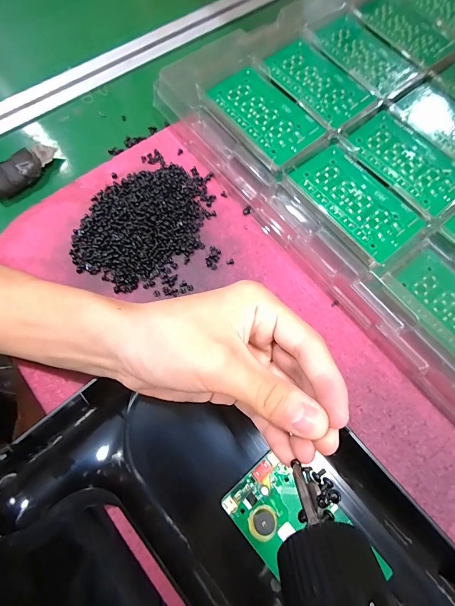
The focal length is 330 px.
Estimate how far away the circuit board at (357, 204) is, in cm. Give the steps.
Endpoints: (311, 158), (402, 245)
Actual size ≈ 10.6 cm
Apparent size = √((402 − 311)² + (245 − 158)²) = 126 px
Depth = focal length × actual size ÷ apparent size = 330 × 10.6 ÷ 126 = 27.8 cm
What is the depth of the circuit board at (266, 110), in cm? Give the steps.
Endpoints: (230, 75), (302, 150)
Actual size ≈ 9.4 cm
Apparent size = √((302 − 230)² + (150 − 75)²) = 104 px
Depth = focal length × actual size ÷ apparent size = 330 × 9.4 ÷ 104 = 29.8 cm
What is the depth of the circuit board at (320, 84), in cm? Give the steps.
Endpoints: (277, 51), (355, 115)
Actual size ≈ 9.7 cm
Apparent size = √((355 − 277)² + (115 − 51)²) = 101 px
Depth = focal length × actual size ÷ apparent size = 330 × 9.7 ÷ 101 = 31.7 cm
